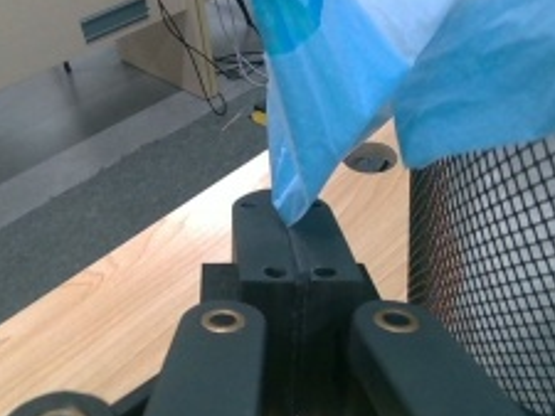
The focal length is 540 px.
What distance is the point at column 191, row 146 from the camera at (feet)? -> 5.2 ft
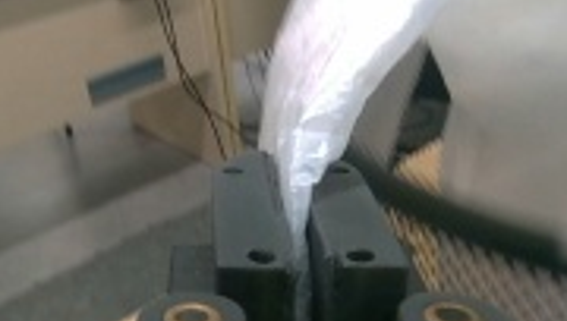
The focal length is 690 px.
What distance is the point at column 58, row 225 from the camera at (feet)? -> 5.8 ft
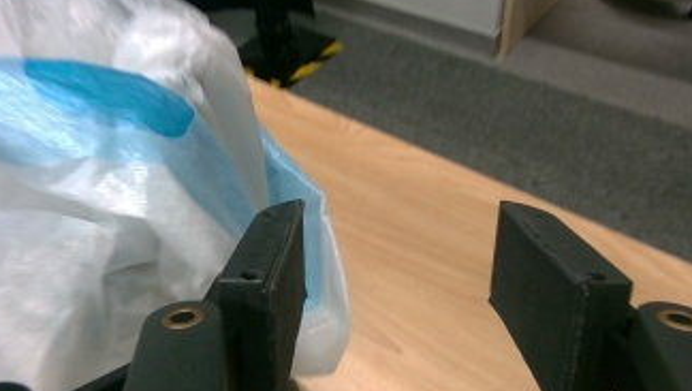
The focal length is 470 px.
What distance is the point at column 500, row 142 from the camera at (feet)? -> 4.2 ft
